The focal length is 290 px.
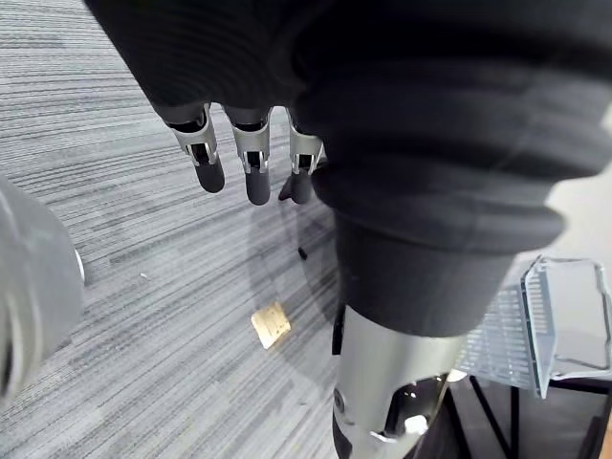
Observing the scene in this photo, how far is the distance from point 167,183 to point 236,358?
430 millimetres

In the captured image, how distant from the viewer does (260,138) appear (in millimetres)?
143

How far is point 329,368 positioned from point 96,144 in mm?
822

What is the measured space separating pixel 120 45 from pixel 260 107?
3.7 centimetres

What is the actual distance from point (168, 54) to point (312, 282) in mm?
839

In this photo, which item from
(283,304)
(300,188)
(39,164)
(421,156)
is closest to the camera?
(421,156)

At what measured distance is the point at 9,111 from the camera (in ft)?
1.53

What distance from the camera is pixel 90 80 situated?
0.55m

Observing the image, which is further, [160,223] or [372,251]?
[160,223]

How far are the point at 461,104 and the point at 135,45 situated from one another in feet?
0.25

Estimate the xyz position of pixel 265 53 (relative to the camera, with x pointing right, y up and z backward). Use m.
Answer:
(-0.011, 0.042, -0.064)

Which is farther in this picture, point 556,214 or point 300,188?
point 300,188

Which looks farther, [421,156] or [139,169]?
[139,169]

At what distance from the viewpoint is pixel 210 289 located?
0.66 metres

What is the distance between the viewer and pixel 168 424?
574mm

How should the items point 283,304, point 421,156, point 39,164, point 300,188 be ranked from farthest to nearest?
point 283,304
point 39,164
point 300,188
point 421,156

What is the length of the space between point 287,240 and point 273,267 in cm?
9.2

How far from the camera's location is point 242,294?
0.72m

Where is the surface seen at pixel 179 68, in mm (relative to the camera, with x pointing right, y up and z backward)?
(-35, 44, -74)

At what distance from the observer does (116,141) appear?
1.871 ft

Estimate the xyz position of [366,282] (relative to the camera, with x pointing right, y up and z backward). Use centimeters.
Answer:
(1.2, -1.0, -6.5)

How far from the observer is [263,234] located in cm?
78.5

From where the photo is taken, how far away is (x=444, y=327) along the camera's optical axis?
64mm
